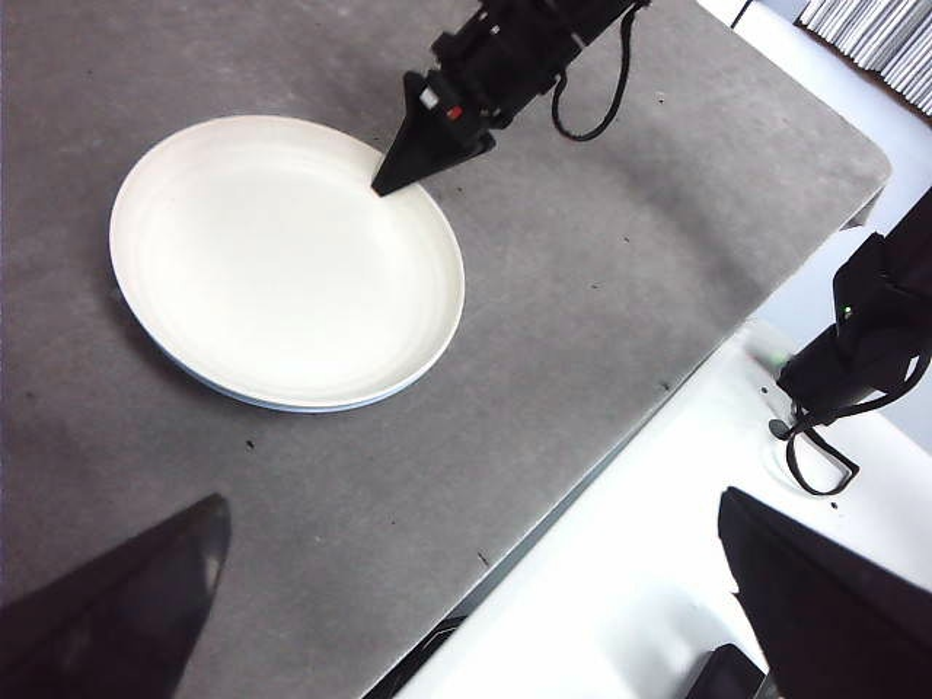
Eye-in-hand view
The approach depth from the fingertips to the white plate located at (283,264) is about 34.0 cm.
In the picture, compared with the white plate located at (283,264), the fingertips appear lower.
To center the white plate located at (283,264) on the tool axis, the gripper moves 13.4 cm to the left and 3.2 cm down.
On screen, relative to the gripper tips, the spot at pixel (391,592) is lower.
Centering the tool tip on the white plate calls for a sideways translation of 13.4 cm to the left.
